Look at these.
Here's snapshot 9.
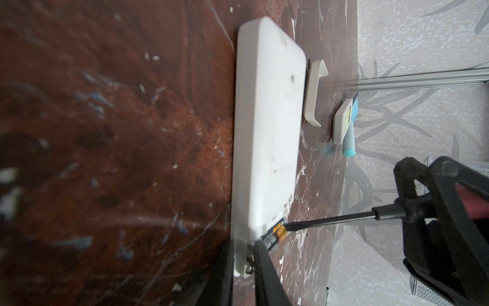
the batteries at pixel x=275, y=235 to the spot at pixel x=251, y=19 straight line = 118 millimeters
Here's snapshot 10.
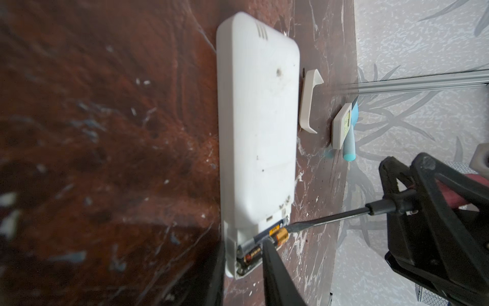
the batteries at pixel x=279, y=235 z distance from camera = 111 millimeters
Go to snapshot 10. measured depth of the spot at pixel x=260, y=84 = 83 millimeters
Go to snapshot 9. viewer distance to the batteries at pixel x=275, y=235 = 109 millimeters
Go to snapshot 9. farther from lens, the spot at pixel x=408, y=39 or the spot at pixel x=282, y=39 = The spot at pixel x=408, y=39
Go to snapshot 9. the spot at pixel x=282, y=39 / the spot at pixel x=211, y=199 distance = 82 millimeters
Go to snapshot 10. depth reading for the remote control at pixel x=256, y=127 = 86 millimeters
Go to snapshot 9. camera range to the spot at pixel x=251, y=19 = 90 millimeters
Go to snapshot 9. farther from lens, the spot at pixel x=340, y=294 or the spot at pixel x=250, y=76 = The spot at pixel x=340, y=294
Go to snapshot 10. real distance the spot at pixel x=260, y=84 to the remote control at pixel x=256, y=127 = 19 millimeters
